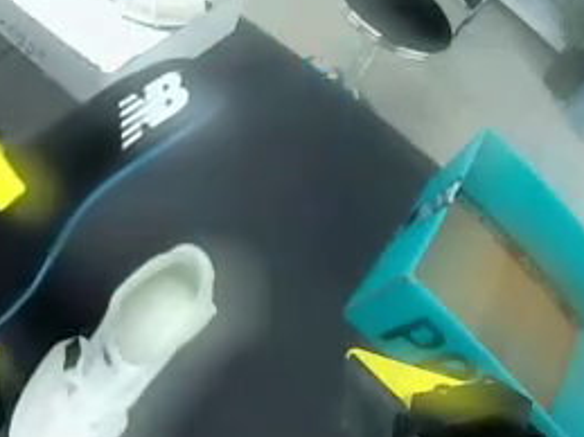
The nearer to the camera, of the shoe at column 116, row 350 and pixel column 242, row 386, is the shoe at column 116, row 350.
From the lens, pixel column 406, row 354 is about 22.0 inches away.
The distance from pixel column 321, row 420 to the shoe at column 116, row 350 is 11.6 inches.
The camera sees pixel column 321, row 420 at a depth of 21.2 inches.
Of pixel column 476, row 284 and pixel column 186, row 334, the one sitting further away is pixel column 476, row 284.
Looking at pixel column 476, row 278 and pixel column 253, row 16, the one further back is pixel column 253, row 16.
